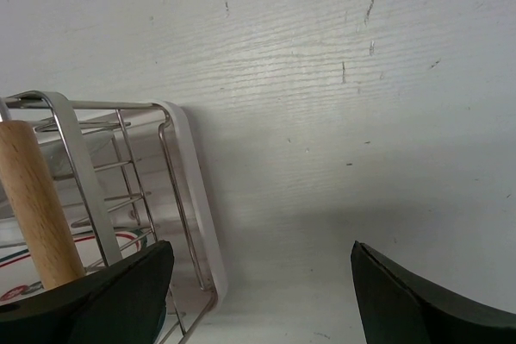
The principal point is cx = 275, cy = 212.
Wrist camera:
Suppose the fingertips of the gripper sit at the origin. Along the camera axes, x right, y up, z forward, where is the wooden handle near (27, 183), in mm? (-81, 27, -32)
